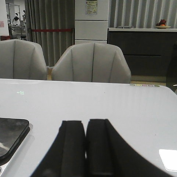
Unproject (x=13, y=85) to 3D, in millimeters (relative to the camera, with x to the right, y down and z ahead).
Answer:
(-348, -14, 827)

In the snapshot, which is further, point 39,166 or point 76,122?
point 76,122

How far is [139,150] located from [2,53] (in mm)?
1075

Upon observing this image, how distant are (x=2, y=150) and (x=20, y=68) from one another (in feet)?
3.001

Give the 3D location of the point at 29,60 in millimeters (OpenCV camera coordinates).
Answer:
(-382, -180, 1157)

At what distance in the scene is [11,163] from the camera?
37.2 cm

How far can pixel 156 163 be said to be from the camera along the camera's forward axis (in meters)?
0.393

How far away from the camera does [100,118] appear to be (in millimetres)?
563

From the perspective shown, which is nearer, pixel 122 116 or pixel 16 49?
pixel 122 116

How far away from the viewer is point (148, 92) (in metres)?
0.784

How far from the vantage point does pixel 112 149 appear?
9.2 centimetres

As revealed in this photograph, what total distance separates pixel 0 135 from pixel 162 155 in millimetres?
360

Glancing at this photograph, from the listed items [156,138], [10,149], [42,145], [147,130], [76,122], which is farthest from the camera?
[147,130]

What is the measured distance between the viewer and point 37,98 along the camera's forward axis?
27.29 inches

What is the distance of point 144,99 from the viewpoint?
70.8 cm

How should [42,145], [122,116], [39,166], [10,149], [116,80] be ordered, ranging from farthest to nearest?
[116,80]
[122,116]
[42,145]
[10,149]
[39,166]

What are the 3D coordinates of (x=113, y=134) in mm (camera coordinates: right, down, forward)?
(14, 26, 105)

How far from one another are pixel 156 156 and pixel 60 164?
1.266ft

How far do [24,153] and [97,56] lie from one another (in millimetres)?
862

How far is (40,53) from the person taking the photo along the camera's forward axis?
1153mm

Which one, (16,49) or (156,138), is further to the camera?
(16,49)

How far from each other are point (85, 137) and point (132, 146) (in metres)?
0.366

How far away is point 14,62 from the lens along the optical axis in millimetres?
1196
